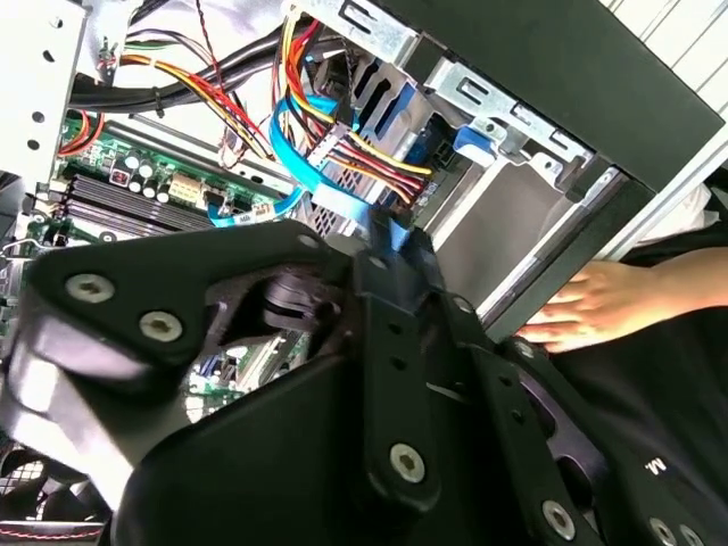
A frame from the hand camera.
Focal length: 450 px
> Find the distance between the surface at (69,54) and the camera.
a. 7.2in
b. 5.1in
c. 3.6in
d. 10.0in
b
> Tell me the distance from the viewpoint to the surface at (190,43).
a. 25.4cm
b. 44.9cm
a
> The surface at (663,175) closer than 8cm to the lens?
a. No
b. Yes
a
